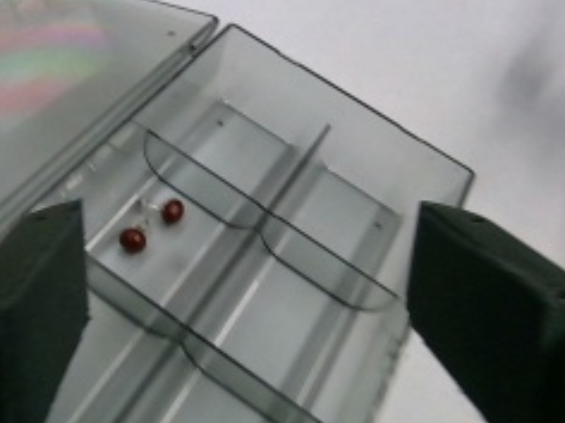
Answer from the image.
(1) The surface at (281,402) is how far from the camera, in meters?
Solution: Depth: 0.172 m.
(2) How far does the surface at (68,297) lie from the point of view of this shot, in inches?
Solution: Estimated at 3.2 in.
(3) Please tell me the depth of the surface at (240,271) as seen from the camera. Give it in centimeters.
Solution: About 21.4 cm.
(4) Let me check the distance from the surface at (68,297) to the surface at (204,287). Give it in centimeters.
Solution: approx 12.6 cm
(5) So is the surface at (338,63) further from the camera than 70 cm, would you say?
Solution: no
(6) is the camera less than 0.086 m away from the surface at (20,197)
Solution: no
